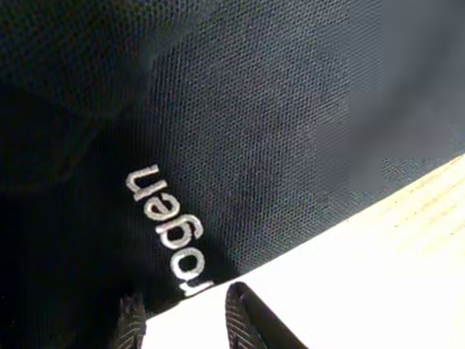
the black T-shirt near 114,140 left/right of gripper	Left.
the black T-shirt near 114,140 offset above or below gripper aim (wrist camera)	1.8 inches up.
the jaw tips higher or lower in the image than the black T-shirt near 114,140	Lower.
